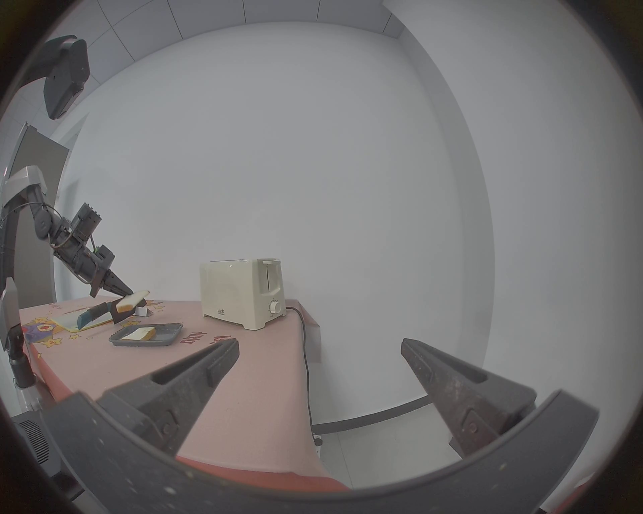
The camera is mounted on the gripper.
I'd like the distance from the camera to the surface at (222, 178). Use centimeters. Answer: That's 64.1 centimeters.
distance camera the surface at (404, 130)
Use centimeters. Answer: The surface at (404, 130) sits about 74.6 centimeters away.
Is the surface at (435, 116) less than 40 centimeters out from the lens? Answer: No.
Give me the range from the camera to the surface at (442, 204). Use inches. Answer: The depth is 29.8 inches.
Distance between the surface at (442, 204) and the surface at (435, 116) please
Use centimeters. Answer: The distance is about 61.8 centimeters.
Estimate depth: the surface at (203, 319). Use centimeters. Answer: Somewhere near 41.6 centimeters.
